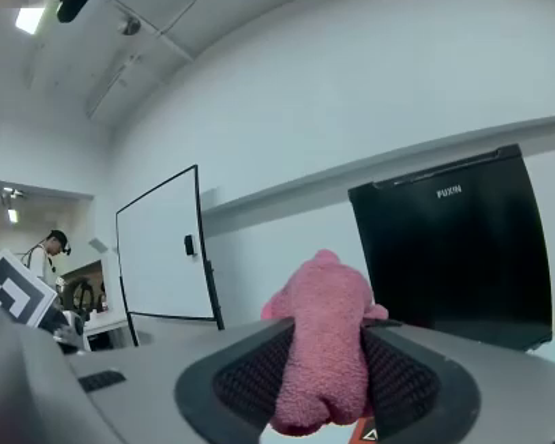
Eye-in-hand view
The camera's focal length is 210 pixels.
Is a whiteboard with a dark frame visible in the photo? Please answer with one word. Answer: Yes
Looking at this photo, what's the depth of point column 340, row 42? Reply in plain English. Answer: The z-distance from the camera to point column 340, row 42 is 93.3 centimeters.
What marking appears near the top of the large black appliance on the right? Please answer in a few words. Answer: The lettering "FUXIN"
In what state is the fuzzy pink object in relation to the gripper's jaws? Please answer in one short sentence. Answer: The fuzzy pink object is held between the gripper's jaws.
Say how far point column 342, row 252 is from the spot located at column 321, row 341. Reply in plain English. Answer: Measured in 3D, the distance from point column 342, row 252 to the spot located at column 321, row 341 is 98.6 centimeters.
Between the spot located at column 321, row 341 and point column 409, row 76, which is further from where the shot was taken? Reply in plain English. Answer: Seen from the camera, of point column 409, row 76 and the spot located at column 321, row 341 the further one is point column 409, row 76.
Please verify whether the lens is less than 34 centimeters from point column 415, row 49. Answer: no
